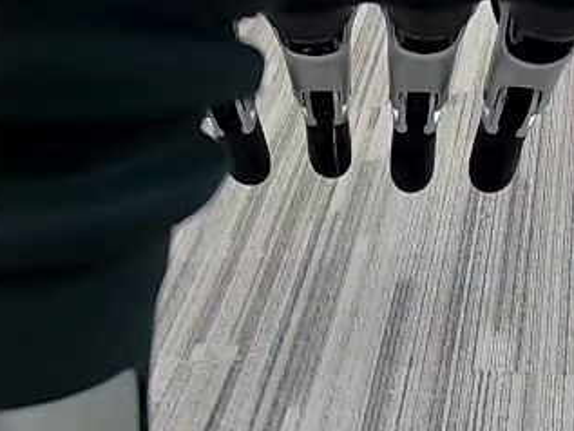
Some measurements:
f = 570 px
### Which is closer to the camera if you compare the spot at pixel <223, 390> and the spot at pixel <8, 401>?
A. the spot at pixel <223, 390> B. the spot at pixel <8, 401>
B.

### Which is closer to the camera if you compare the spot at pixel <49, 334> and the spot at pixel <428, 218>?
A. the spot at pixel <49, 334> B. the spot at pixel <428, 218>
A.

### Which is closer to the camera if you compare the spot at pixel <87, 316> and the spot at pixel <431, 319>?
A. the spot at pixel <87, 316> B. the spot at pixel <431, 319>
A.

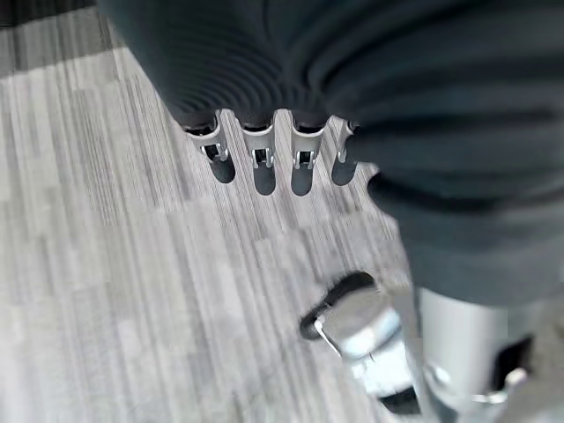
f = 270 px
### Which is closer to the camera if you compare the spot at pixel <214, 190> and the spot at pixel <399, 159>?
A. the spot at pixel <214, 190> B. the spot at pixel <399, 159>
B.

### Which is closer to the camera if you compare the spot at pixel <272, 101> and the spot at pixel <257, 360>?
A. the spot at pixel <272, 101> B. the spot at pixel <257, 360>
A.

